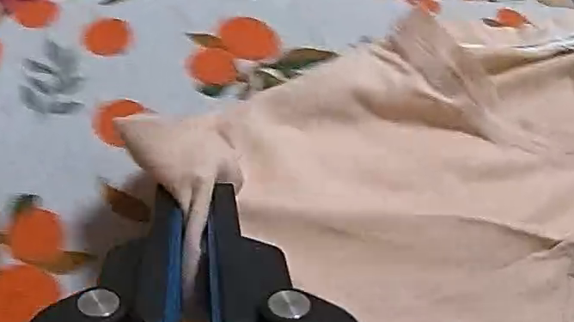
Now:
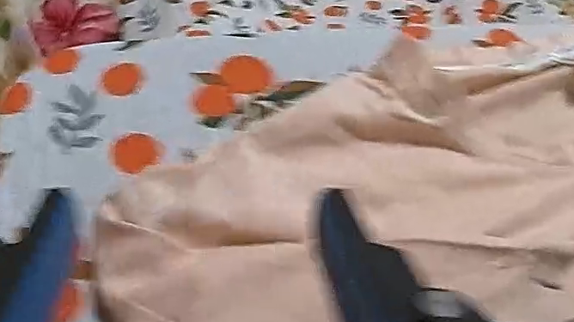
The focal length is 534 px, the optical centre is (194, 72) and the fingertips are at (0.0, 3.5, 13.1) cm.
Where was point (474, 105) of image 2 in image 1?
[492, 86]
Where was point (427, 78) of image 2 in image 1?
[447, 54]
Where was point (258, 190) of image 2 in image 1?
[273, 167]
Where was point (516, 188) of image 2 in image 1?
[532, 176]
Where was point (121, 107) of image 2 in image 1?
[107, 69]
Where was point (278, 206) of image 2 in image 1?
[297, 185]
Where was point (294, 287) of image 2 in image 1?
[317, 272]
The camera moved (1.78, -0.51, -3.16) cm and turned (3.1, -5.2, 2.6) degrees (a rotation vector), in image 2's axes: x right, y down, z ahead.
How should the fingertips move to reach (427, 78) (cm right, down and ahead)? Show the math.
In image 1: (447, 54)
Lens distortion: large, but it has little effect on this depth
Corrected for the turn = (447, 54) rotated by (-3.1, 5.2, -2.6) degrees = (508, 70)
Shift in x = 508 − 427 = 81 px
Pixels from centre = 508 − 194 = 314 px
Depth = (focal length × move right − pixels from centre × move ahead) / shift = (534 × 1.78 − 314 × (-3.16)) / 81 = (950.52 − (-992.24)) / 81 = 1942.76 / 81 = 24.0 cm
Right of the camera ≈ 11.2 cm
Down from the camera ≈ 0.3 cm
From the fingertips = (right, down, depth) − fingertips = (11.2, 0.3, 24.0) − (0.0, 3.5, 13.1) = (11.2, -3.2, 10.9) cm
Would the fingertips close on that exact spot? no
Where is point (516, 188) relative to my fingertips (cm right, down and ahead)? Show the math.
In image 1: (532, 176)
Lens distortion: too large to triangulate
Depth ≈ 20.6 cm
Right of the camera ≈ 14.6 cm
Down from the camera ≈ 5.3 cm
From the fingertips = (right, down, depth) − fingertips = (14.6, 5.3, 20.6) − (0.0, 3.5, 13.1) = (14.6, 1.8, 7.5) cm
Would the fingertips close on that exact spot? no
